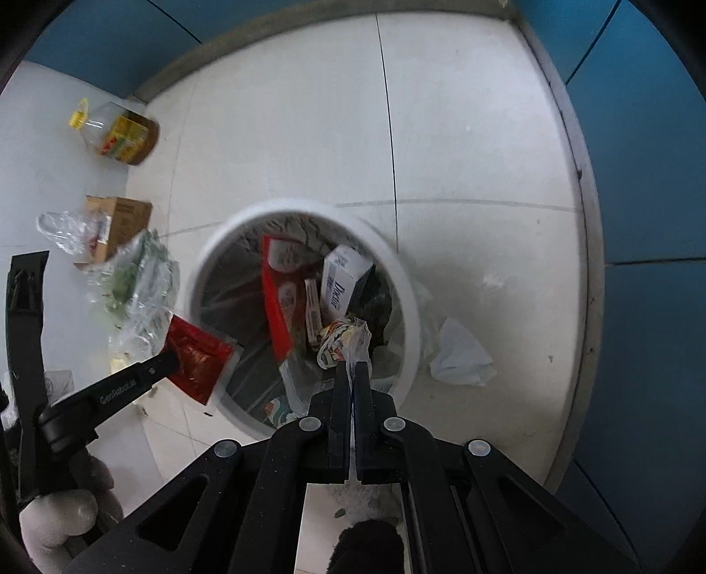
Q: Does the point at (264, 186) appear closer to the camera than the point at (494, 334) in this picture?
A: No.
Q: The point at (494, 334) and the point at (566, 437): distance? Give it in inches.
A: Around 11.9 inches.
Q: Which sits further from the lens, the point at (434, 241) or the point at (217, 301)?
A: The point at (434, 241).
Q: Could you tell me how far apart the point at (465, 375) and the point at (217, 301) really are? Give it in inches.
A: Around 15.5 inches.
